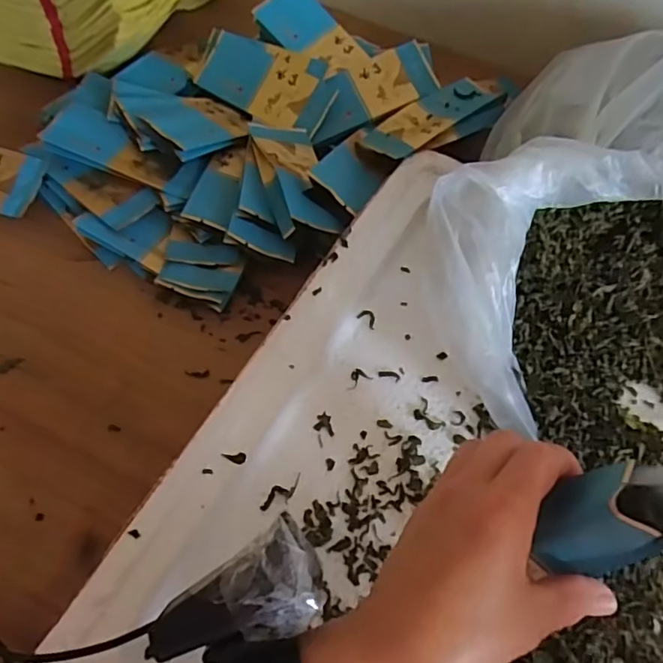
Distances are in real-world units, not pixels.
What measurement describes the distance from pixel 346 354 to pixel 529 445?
0.17m

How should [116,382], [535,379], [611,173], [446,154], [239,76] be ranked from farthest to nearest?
[239,76], [446,154], [116,382], [535,379], [611,173]

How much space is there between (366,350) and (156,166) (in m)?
0.23

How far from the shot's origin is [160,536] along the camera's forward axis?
12.44 inches

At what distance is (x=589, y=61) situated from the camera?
0.43 metres

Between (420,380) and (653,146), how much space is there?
0.669 feet

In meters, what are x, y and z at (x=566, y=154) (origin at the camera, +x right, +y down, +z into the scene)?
(0.137, -0.103, 0.335)

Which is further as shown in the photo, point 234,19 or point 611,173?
point 234,19

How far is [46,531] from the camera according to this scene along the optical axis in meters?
0.36

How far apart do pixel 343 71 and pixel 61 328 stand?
33.1cm

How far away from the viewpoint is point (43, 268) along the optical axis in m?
0.46

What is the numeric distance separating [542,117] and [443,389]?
0.20 metres

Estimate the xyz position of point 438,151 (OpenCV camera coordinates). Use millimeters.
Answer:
(89, -151, 482)

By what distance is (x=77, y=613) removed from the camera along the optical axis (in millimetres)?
291

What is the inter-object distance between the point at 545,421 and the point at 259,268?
0.24 m

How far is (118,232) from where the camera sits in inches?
17.70

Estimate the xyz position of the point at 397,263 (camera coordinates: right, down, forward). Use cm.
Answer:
(5.0, -5.1, 43.7)

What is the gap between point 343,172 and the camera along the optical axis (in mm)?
476

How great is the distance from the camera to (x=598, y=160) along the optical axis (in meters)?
0.33

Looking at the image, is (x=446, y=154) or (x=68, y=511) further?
(x=446, y=154)

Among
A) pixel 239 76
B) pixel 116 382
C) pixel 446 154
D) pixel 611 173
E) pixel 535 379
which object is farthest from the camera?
pixel 239 76

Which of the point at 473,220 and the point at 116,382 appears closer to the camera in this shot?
the point at 473,220

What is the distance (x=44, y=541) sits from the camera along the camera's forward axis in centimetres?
35.5
